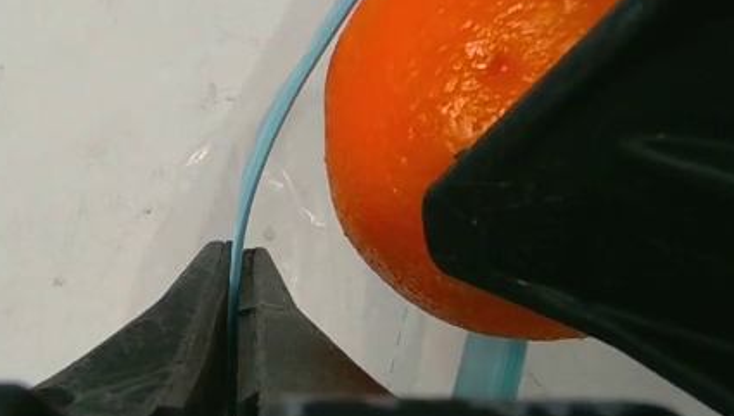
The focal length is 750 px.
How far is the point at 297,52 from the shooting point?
398 mm

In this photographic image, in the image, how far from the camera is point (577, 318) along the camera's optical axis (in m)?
0.09

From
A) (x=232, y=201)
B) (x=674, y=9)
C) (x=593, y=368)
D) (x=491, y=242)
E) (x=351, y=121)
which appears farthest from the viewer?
(x=232, y=201)

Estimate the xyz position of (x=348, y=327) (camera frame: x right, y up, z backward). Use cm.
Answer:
(-1.1, -5.7, -36.5)

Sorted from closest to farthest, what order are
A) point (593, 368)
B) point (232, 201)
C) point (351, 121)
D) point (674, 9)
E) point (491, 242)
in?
1. point (674, 9)
2. point (491, 242)
3. point (351, 121)
4. point (593, 368)
5. point (232, 201)

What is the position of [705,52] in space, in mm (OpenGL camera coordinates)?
(29, 13, -67)

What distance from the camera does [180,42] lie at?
16.63 inches

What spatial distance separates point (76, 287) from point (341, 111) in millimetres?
344

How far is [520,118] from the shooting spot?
83mm

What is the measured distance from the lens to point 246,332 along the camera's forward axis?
10.3 centimetres

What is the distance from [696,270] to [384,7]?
6.4 centimetres

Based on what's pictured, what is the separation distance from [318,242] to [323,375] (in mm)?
294

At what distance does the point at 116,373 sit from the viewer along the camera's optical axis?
80mm

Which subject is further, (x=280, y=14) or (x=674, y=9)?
(x=280, y=14)

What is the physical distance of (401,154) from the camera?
113mm

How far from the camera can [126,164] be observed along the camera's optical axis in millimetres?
420

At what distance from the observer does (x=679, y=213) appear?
0.07 metres

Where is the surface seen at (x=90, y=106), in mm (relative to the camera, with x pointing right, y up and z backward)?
(-168, 62, -435)

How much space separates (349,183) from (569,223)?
4.3 centimetres

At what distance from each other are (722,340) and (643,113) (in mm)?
24

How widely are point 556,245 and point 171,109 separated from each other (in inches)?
14.20

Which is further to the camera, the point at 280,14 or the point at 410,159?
the point at 280,14

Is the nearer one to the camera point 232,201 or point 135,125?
point 232,201
